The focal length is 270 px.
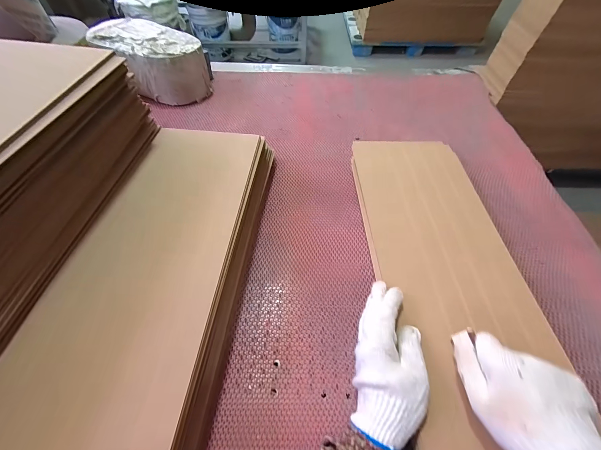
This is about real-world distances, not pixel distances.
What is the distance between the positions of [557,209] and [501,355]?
393mm

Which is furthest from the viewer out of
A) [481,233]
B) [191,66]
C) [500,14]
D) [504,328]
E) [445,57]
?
[445,57]

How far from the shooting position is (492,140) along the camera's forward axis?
0.629 m

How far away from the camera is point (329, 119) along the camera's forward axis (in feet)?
2.188

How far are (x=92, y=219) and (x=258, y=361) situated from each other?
0.299 m

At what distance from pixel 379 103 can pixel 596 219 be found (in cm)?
143.4

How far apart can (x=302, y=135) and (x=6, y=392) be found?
0.603 metres

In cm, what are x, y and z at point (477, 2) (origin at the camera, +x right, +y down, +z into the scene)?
(115.8, -146.2, 178.8)

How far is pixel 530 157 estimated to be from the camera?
1.912ft

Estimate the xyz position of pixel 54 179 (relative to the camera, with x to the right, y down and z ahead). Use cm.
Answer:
(-29.6, -5.5, 32.8)

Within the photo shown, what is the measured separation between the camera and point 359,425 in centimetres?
28.7

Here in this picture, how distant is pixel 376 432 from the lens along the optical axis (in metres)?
0.273

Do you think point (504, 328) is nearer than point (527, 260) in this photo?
Yes

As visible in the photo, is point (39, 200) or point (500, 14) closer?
point (39, 200)

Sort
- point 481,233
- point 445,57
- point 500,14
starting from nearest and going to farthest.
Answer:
point 481,233
point 500,14
point 445,57

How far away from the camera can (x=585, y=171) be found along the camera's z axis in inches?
49.82

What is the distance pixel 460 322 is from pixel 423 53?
2.369m

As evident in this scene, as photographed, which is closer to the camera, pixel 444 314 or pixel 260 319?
pixel 444 314

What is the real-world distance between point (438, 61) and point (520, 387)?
98.49 inches

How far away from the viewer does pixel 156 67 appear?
2.002 ft

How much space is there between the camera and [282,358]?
1.217 feet

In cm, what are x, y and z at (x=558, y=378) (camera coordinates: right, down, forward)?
(24.1, 14.4, 25.5)

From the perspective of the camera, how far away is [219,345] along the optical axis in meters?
0.343
